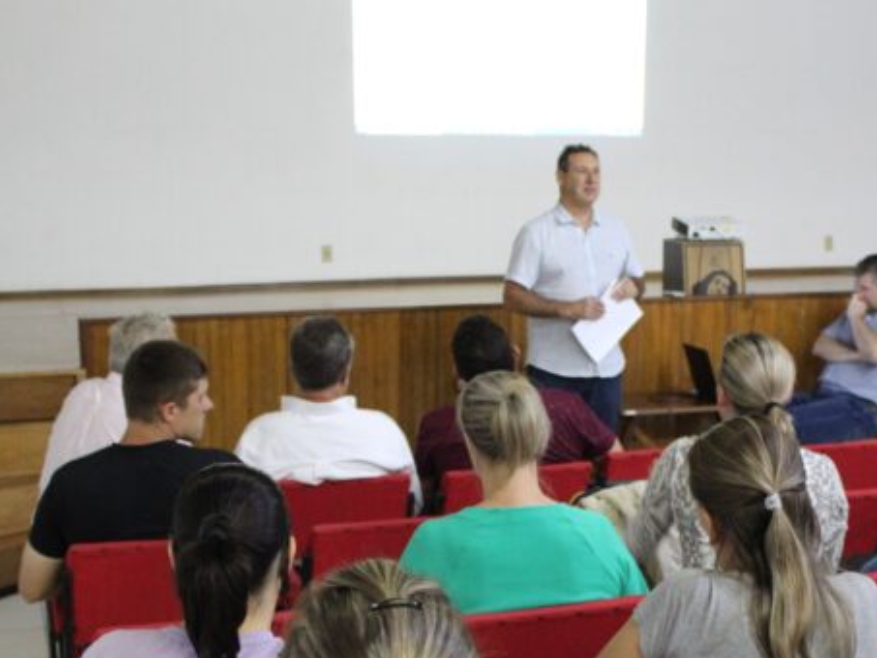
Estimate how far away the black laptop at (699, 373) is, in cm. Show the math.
Edge pixels: (694, 344), (709, 403)
Actual size: about 25.7 cm
Size in the image = sqrt((709 - 694)^2 + (403 - 344)^2) = 61 px
Focal length: about 1550 px
Distance = focal length * actual size / size in the image = 1550 * 25.7 / 61 = 653.0 cm
